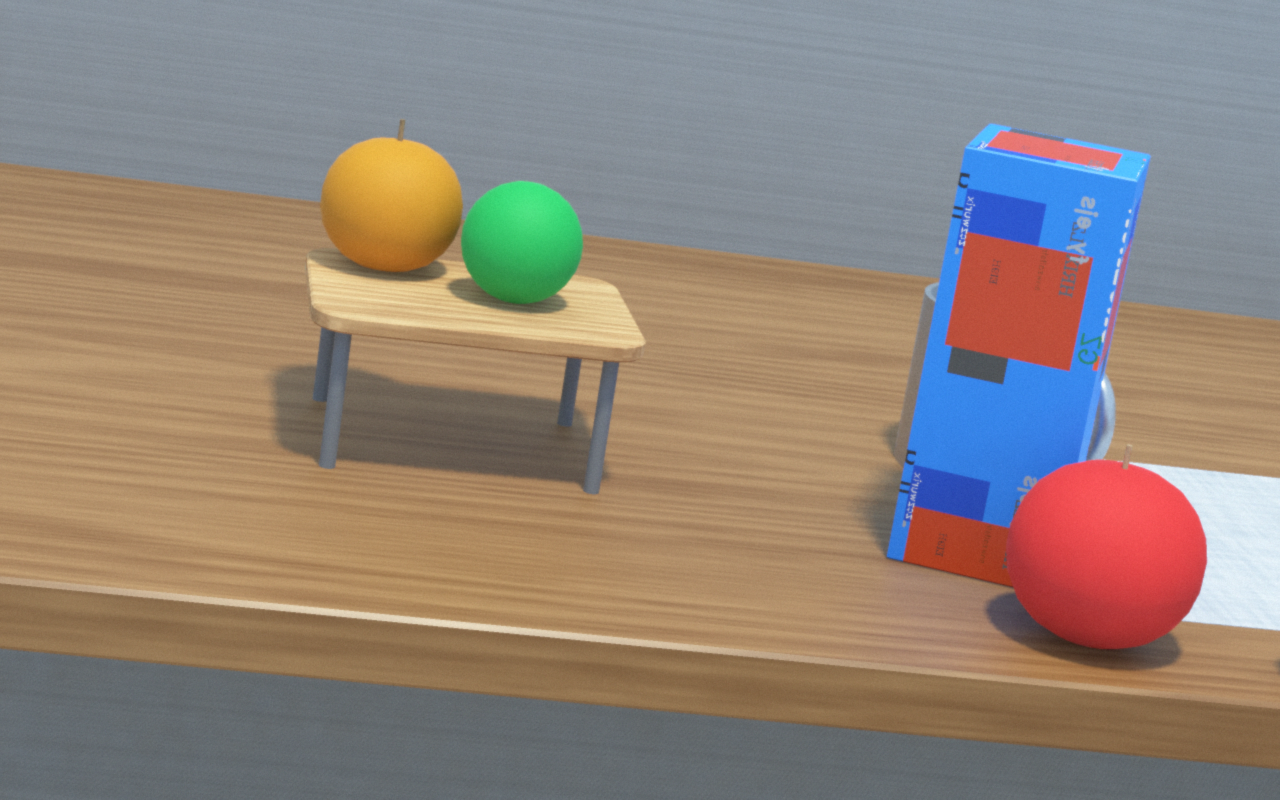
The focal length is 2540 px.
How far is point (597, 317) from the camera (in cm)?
118.6
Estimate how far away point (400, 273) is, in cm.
120.8
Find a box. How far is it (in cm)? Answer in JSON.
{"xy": [1014, 340], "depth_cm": 110.8}
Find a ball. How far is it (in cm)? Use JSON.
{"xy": [521, 242], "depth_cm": 115.4}
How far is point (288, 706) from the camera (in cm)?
176.1
